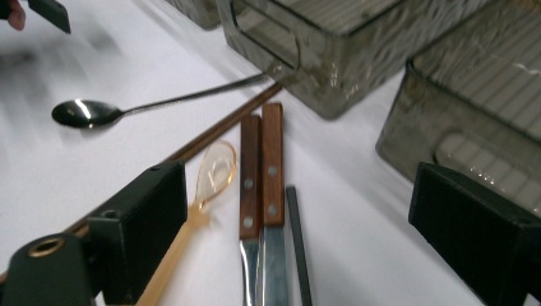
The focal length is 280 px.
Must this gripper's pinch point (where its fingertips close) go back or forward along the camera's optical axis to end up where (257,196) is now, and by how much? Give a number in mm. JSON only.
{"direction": "forward", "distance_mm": 67}

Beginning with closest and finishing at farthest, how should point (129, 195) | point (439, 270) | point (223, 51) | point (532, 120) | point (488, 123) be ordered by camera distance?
point (129, 195)
point (488, 123)
point (439, 270)
point (532, 120)
point (223, 51)

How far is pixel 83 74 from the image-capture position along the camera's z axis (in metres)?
0.286

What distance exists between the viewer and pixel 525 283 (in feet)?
0.202

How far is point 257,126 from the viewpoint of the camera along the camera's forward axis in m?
0.207

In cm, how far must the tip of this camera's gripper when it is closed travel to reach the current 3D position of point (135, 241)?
6.4

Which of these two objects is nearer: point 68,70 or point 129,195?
point 129,195

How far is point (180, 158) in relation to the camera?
21.0 centimetres

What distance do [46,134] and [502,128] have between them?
1.063 ft

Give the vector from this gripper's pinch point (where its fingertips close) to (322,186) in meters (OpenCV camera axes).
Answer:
(0.026, 0.016, 0.076)

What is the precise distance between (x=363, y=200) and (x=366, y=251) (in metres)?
0.032

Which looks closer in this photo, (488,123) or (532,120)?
(488,123)

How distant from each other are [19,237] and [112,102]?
0.420 feet

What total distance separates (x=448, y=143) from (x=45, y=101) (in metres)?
0.341

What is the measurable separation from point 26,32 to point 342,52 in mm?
402

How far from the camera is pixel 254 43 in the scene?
0.766 feet

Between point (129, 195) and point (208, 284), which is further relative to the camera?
point (208, 284)

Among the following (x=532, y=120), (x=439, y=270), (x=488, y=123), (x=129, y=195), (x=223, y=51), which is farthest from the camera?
(x=223, y=51)

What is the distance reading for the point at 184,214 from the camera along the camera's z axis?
0.094 m

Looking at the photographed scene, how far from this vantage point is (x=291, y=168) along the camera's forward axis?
198mm

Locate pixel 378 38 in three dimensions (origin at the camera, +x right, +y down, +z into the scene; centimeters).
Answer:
(6.9, -7.3, 17.7)

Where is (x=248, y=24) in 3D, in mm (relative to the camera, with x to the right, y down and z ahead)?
(-18, -104, 225)

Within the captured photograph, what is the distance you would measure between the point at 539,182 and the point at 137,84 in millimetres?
296

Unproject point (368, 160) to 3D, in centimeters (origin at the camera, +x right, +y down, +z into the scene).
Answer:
(6.9, 0.5, 19.5)

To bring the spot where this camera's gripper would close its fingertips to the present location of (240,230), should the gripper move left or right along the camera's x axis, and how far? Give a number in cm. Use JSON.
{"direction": "left", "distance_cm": 2.7}

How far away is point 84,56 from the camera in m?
0.304

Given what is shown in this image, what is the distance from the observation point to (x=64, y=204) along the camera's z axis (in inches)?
8.01
